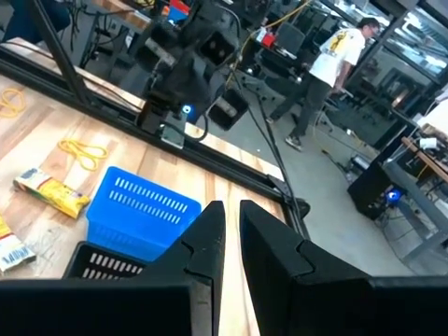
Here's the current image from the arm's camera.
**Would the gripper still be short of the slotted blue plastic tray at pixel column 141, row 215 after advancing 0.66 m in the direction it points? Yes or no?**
No.

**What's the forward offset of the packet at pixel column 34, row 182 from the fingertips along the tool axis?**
Roughly 0.271 m.

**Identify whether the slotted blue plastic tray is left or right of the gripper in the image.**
Left.

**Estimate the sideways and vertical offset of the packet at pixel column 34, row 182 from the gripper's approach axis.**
Left 0.244 m and down 0.107 m.

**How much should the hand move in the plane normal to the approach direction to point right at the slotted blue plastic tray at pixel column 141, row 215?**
Left 0.118 m and down 0.185 m.

